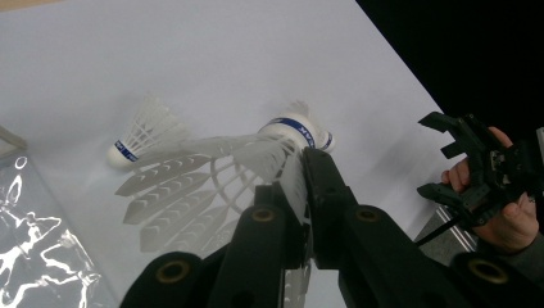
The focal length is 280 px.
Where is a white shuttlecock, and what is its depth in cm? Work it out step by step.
Location: (153, 137)
Opposite edges: (117, 167), (171, 114)
Size in the image = sqrt((171 - 117)**2 + (167 - 114)**2) = 76 px
Actual size ~ 7.7 cm
Distance from the camera = focal length * actual size / size in the image = 280 * 7.7 / 76 = 28.4 cm
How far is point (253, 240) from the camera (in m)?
0.06
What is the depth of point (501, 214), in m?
0.33
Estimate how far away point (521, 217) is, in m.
0.32
